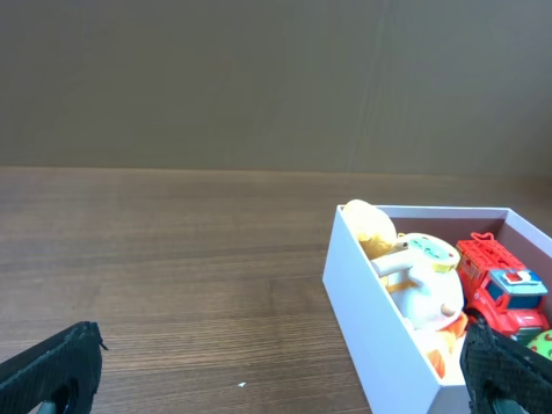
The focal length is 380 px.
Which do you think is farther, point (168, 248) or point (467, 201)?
point (467, 201)

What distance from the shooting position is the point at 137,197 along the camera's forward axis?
0.514 m

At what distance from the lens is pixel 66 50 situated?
1.633 ft

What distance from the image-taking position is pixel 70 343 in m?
0.083

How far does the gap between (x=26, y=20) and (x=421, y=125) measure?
0.594 m

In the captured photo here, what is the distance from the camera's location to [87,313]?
32.5cm

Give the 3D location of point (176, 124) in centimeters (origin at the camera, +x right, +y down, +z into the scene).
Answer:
(-14.9, -12.4, 57.0)

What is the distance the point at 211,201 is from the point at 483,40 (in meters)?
0.491

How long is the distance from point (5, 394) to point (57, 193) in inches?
19.84

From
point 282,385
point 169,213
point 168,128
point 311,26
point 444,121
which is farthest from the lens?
point 444,121

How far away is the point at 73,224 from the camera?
44.4 centimetres

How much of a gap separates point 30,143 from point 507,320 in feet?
2.052

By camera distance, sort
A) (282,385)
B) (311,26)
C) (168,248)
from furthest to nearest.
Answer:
(311,26), (168,248), (282,385)

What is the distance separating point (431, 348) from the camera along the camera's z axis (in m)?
0.250

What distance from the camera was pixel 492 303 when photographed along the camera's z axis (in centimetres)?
31.2

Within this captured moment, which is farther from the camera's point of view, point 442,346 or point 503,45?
point 503,45

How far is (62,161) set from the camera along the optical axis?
569 mm

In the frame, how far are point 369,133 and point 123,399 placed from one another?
1.711ft

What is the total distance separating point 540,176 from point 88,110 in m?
0.830

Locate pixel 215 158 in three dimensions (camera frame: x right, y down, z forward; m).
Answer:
(-0.097, -0.078, 0.607)

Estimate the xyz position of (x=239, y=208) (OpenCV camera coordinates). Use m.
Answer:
(-0.049, 0.002, 0.515)

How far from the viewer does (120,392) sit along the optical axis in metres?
0.264

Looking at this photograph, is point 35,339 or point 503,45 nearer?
point 35,339
